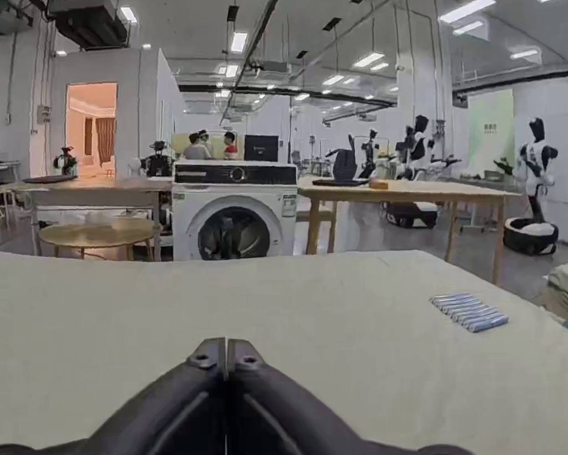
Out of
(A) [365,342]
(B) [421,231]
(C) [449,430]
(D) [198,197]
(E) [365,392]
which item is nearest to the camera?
(C) [449,430]

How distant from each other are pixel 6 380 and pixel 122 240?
1342 millimetres

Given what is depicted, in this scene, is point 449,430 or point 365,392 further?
point 365,392

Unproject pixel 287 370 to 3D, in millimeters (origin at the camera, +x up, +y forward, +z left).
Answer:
(-227, 475, -12)

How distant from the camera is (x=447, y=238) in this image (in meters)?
3.699

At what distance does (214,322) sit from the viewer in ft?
1.961

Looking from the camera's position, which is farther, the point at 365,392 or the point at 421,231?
the point at 421,231

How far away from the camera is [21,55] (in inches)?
146.16

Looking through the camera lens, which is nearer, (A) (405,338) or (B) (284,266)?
(A) (405,338)

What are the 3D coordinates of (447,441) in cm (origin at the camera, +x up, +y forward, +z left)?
(-27.7, 32.3, -22.4)

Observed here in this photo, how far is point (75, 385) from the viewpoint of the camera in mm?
354

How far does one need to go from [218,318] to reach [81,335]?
0.886 ft

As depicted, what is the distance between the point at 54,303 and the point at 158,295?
0.801ft

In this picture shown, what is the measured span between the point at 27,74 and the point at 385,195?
19.820 feet

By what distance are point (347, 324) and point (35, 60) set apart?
249.95 inches

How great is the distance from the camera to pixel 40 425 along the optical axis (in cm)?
26.5

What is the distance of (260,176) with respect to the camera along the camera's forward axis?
4.721ft

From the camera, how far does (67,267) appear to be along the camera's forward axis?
2.482 feet

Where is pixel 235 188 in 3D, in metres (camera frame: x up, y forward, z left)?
(0.174, 1.404, 0.217)

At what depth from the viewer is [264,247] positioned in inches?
60.60

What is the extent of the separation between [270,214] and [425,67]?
582.5 cm

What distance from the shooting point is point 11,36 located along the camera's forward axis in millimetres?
3509

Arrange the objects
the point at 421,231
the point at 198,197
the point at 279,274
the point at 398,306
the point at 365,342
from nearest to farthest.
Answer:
the point at 365,342 < the point at 398,306 < the point at 279,274 < the point at 198,197 < the point at 421,231
